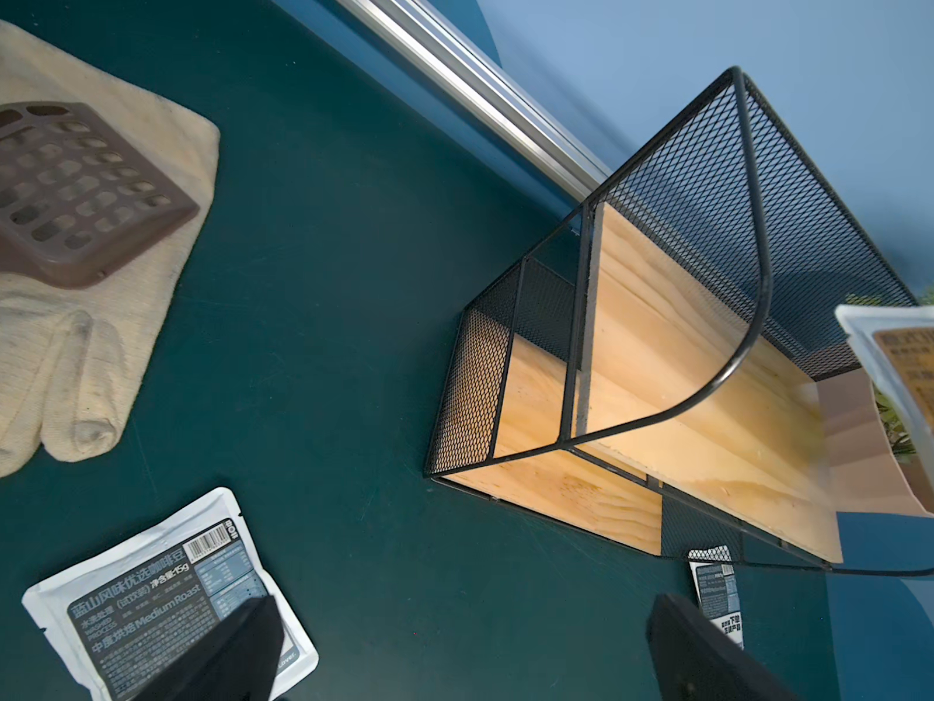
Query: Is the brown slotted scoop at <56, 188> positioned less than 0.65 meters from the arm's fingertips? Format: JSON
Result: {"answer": true}
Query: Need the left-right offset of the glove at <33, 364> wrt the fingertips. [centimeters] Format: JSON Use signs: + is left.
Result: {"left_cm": 23.3}
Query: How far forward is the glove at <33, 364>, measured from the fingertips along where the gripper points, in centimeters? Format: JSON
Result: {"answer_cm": 12.8}
